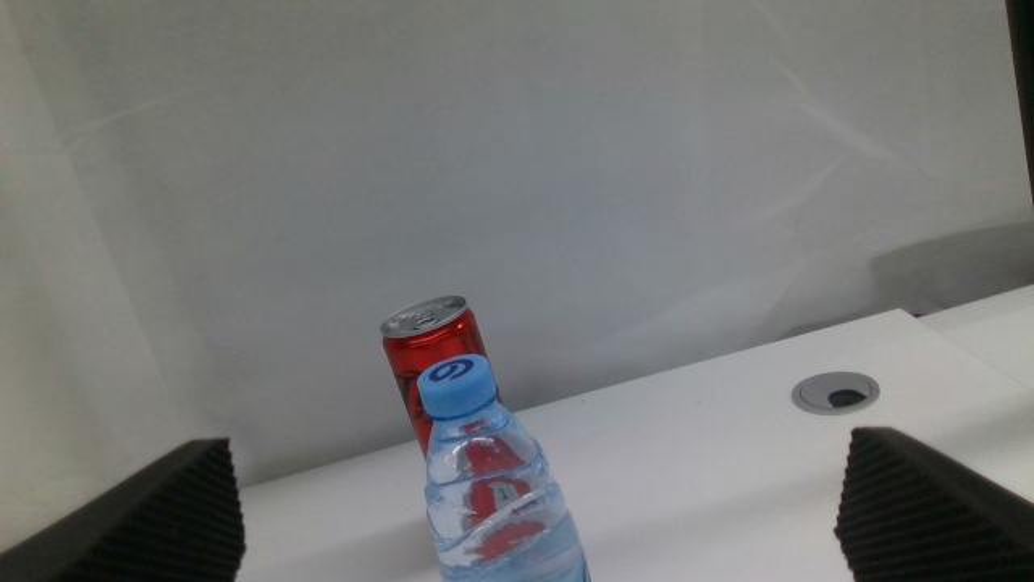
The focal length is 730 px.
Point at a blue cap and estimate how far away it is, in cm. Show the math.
Location: (458, 380)
Endpoints: (423, 398), (492, 375)
Size in the image = √((492 - 423)² + (398 - 375)²) = 73 px
True size ≈ 2.9 cm
Depth = focal length × true size / size in the image = 730 × 2.9 / 73 = 29.0 cm
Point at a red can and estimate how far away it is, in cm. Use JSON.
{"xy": [428, 332], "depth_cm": 41.5}
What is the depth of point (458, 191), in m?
0.581
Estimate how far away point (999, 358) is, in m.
0.525
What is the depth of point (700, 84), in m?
0.578
